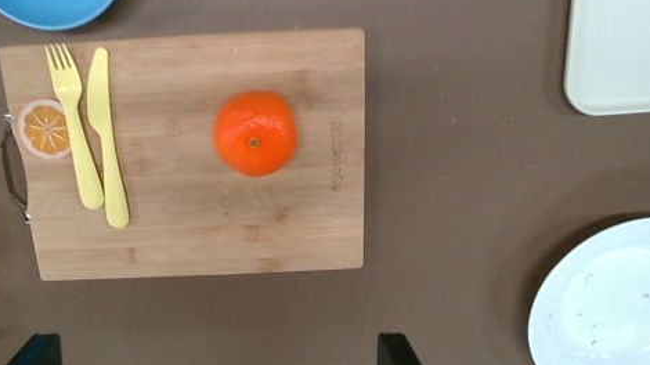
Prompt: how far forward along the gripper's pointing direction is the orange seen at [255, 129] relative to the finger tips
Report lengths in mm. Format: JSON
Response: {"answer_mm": 283}

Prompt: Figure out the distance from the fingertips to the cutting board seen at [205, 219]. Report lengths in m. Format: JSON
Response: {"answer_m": 0.367}

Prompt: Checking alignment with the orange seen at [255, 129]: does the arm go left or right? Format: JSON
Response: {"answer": "right"}

